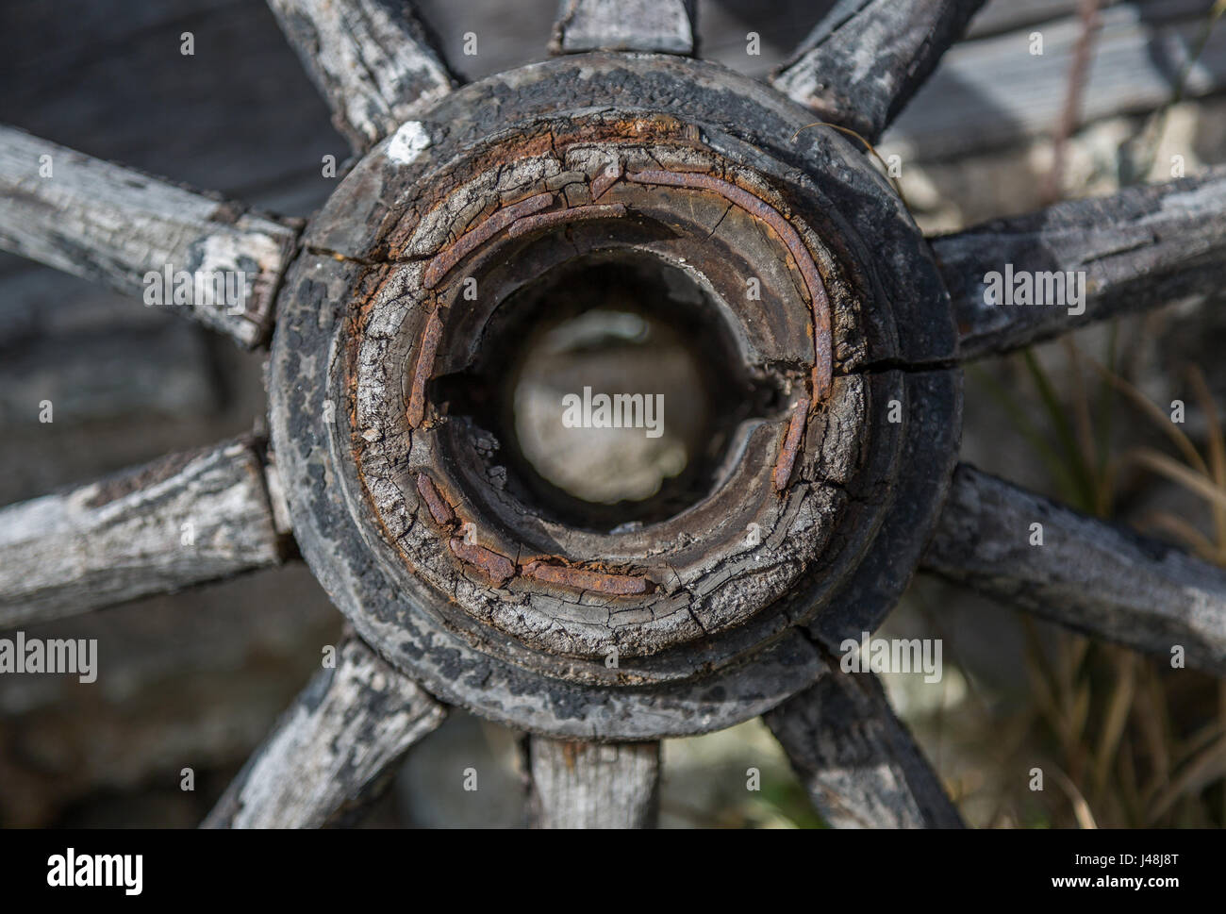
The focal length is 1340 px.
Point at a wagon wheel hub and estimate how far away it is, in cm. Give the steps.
Pixel: (559, 252)
Opposite edges: (486, 713), (726, 74)
Apparent span = √((726 − 486)² + (713 − 74)²) = 683 px
Physical span ≈ 22.5 cm
Distance = focal length × physical span / apparent span = 1340 × 22.5 / 683 = 44.1 cm
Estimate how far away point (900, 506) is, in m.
0.462
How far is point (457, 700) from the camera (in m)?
0.464
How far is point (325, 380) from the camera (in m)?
0.453
